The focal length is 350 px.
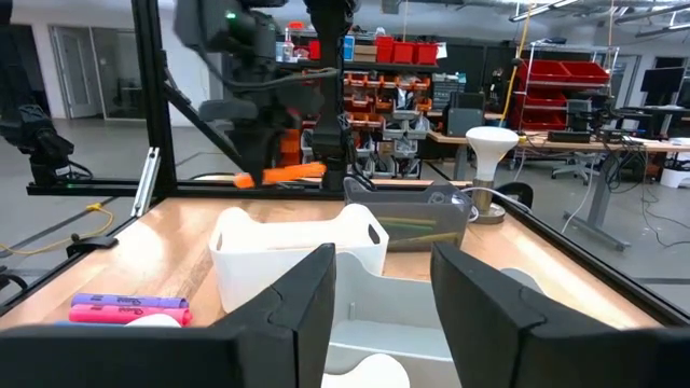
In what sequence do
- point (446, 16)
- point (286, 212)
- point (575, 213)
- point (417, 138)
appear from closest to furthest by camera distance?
1. point (286, 212)
2. point (417, 138)
3. point (575, 213)
4. point (446, 16)

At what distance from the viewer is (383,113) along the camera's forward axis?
2290mm

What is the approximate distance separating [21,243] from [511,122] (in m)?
4.22

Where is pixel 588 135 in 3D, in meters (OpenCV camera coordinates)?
(1.649, -0.424, 2.362)

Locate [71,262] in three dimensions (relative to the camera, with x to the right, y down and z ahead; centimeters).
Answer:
(-37.8, 8.9, 47.2)

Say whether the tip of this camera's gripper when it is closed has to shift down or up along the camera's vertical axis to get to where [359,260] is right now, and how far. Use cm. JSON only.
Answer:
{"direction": "down", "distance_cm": 4.5}

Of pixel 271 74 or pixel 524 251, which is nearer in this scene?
pixel 271 74

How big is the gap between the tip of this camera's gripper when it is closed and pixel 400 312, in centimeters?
26.9

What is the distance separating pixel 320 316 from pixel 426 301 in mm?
298

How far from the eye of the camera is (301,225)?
0.49 m

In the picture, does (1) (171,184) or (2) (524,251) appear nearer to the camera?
(2) (524,251)

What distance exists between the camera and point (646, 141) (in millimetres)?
2318

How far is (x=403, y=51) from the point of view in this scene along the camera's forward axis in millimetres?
2158

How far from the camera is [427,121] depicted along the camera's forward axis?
7.531 feet

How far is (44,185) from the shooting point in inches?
28.60

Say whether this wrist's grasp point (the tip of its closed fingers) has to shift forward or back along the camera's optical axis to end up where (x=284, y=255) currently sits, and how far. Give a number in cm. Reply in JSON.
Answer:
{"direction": "forward", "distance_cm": 24.3}

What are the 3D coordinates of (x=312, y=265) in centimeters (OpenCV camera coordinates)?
(-0.9, 1.7, 8.6)

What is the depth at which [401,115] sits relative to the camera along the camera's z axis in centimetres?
221.3

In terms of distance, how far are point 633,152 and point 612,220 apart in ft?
2.84

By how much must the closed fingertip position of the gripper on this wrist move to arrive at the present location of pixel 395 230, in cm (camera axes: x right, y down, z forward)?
(6.3, 3.2, 42.8)

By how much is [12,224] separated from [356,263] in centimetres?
332.1

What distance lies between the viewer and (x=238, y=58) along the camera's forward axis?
415mm

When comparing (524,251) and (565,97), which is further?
(565,97)

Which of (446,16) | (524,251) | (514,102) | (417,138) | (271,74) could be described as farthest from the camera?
(446,16)

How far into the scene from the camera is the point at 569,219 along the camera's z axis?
280.9 centimetres

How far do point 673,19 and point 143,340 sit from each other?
6342 mm

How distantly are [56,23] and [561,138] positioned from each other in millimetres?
5848
